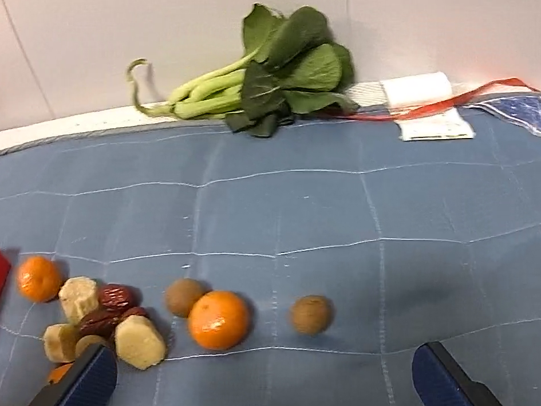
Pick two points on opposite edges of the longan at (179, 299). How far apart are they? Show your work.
Actual size ≈ 2.5 cm
Edges: (169, 312), (195, 280)
Apparent size = sqrt((195 - 169)^2 + (312 - 280)^2) = 41 px
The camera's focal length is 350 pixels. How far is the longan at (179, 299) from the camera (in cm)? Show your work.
Depth = focal length * actual size / apparent size = 350 * 2.5 / 41 = 21.3 cm
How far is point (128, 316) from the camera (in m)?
0.20
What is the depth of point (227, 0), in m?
0.28
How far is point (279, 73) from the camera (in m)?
0.30
